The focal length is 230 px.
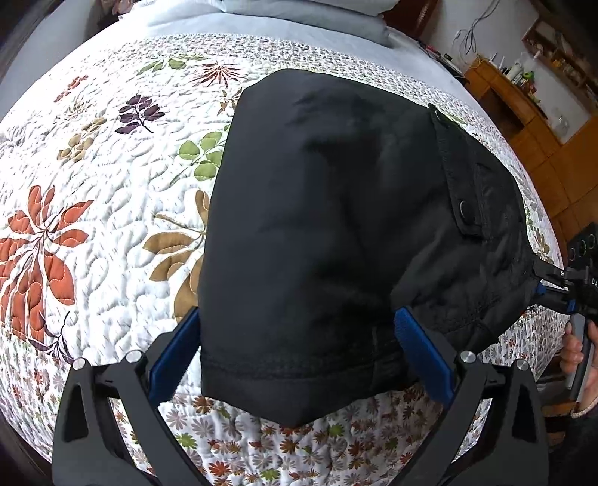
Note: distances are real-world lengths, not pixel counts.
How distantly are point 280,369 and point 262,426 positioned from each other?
7.6 cm

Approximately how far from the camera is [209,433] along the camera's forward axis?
0.324 feet

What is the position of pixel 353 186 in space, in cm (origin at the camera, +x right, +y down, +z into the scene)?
(2.8, -3.2, 11.5)

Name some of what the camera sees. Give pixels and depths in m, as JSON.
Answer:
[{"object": "quilt", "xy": [112, 224], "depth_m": 0.132}]

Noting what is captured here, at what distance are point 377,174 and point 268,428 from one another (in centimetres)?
17.0

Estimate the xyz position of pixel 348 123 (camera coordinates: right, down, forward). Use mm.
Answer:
(29, -75, 123)

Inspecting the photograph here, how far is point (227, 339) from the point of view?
8.8cm

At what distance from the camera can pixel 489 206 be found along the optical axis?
148mm

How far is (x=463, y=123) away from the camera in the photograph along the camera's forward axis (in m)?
0.404

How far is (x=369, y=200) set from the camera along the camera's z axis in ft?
0.384

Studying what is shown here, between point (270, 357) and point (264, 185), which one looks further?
point (264, 185)

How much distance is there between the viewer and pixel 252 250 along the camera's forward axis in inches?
3.79

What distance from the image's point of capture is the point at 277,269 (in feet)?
0.298

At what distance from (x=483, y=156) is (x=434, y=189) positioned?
110 mm

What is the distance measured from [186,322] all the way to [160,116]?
9.15 inches

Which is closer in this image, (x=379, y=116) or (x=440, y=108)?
(x=379, y=116)

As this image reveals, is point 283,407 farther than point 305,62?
No

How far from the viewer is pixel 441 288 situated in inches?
4.65
